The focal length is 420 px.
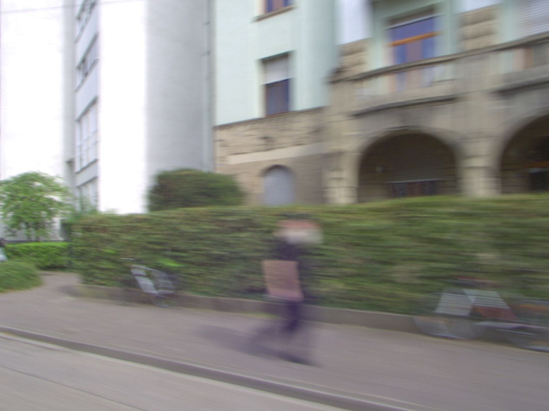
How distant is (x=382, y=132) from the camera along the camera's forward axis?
1060 cm

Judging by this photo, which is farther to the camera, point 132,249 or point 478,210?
point 132,249

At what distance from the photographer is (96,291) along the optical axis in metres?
9.41

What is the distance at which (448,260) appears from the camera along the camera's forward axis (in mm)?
6177

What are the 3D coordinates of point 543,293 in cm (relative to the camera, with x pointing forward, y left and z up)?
(576, -342, -111)

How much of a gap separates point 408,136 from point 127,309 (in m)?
8.46

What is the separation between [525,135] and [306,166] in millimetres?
5701

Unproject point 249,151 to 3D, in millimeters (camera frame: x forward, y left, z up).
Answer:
(14686, 913, 1822)

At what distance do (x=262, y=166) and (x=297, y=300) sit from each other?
9.85 metres

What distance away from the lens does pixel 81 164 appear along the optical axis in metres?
23.1

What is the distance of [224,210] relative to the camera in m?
8.16

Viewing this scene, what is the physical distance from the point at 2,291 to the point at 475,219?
37.8 ft

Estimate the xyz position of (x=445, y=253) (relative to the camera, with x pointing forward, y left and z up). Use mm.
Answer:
(6270, -2409, -674)

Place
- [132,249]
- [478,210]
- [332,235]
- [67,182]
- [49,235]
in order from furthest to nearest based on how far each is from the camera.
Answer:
[67,182], [49,235], [132,249], [332,235], [478,210]

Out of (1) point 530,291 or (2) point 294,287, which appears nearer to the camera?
(2) point 294,287

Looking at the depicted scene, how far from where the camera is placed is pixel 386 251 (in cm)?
664

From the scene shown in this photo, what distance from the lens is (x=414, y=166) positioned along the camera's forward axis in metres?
11.9

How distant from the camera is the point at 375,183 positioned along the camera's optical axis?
12.2 metres

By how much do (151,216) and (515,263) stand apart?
6.56m

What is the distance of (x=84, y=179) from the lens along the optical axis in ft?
70.1

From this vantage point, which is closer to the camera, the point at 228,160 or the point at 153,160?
the point at 228,160

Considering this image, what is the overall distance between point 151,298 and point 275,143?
7434 mm

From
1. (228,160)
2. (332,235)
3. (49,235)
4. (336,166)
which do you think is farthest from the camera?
(49,235)
